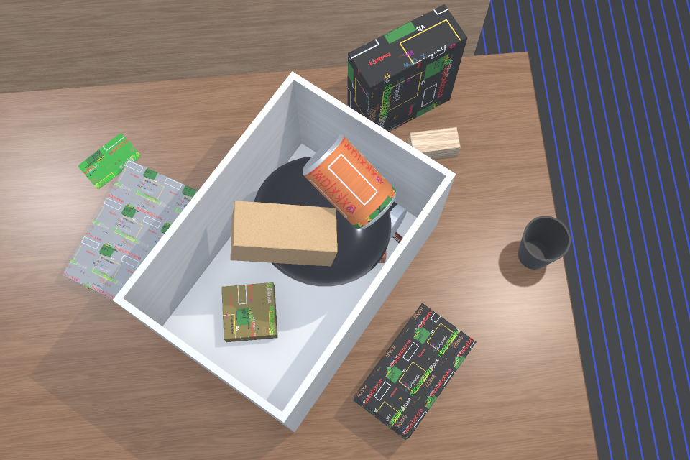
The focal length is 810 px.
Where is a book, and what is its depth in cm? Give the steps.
Pixel: (127, 228)
Edge pixels: (95, 292), (163, 175)
Size in the image = sqrt((163 - 95)**2 + (292 - 175)**2) = 135 px
True size ~ 20.4 cm
Distance from the camera = focal length * true size / size in the image = 810 * 20.4 / 135 = 122.4 cm
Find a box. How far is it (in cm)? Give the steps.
Pixel: (414, 371)
Edge pixels: (379, 419), (449, 322)
Size in the image = sqrt((449 - 379)**2 + (419 - 322)**2) = 120 px
True size ~ 16.6 cm
Distance from the camera = focal length * true size / size in the image = 810 * 16.6 / 120 = 112.1 cm
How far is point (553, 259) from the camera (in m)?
1.156
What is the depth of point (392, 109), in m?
1.226
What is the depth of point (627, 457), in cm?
202.7
